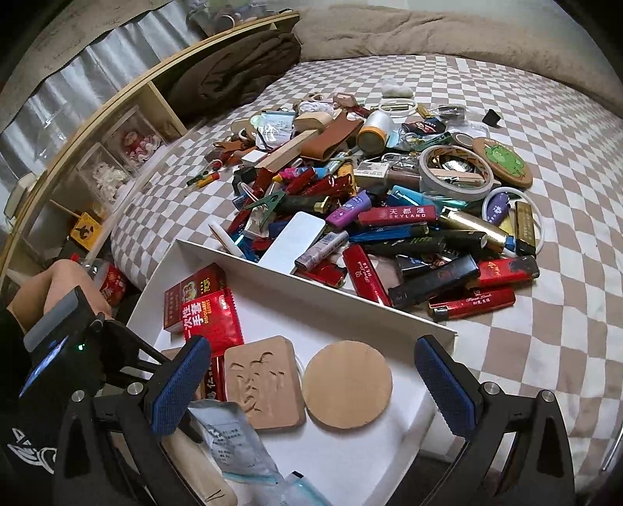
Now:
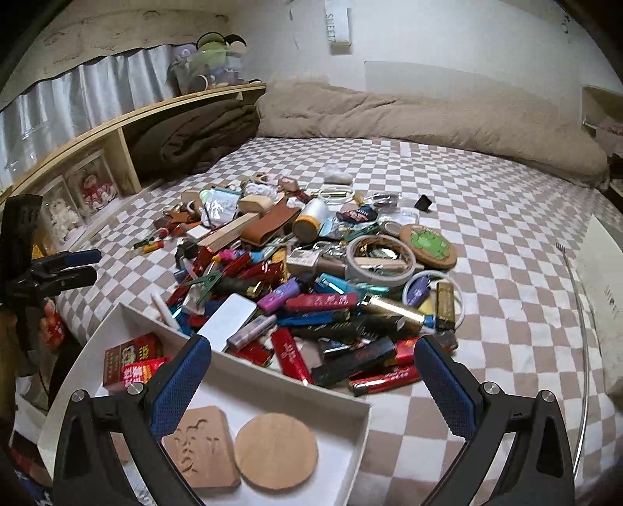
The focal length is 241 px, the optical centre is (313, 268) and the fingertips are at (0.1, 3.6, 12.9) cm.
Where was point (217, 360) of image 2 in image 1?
[284, 284]
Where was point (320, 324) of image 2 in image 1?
[397, 239]
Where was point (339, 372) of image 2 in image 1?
[419, 293]
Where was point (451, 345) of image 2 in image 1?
[533, 273]
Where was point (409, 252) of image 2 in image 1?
[485, 165]
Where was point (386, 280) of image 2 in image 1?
[465, 192]
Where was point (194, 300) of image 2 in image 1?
[257, 223]
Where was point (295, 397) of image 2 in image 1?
[371, 322]
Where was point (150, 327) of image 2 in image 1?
[211, 257]
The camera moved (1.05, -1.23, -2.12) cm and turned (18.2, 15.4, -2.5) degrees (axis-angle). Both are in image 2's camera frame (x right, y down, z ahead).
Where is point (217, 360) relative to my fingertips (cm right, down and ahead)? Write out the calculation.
Same point in image 1: (284, 284)
Lens distortion: too large to triangulate
Depth ≈ 19.2 cm
Right of the camera ≈ -8.6 cm
Down from the camera ≈ 8.2 cm
Offset = (right, down, depth) − fingertips = (-8.6, 8.2, 19.2) − (0.1, 3.6, 12.9) = (-8.7, 4.6, 6.3) cm
Would the fingertips close on that exact spot? no
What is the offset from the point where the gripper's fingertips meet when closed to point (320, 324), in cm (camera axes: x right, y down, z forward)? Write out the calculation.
Same point in image 1: (397, 239)
Lens distortion: small
Without the rotation = (397, 239) rotated by (-18.2, -15.4, 2.5) degrees = (329, 318)
Shift in x = 329 − 320 = 9 px, too small to triangulate
Depth ≈ 24.4 cm
Right of the camera = (x − centre x) × depth ÷ focal length = (320 − 313) × 24.4 ÷ 241 = 0.7 cm
Down from the camera = (y − centre y) × depth ÷ focal length = (324 − 268) × 24.4 ÷ 241 = 5.7 cm
Offset = (right, down, depth) − fingertips = (0.7, 5.7, 24.4) − (0.1, 3.6, 12.9) = (0.6, 2.1, 11.5) cm
Would the fingertips close on that exact spot? no
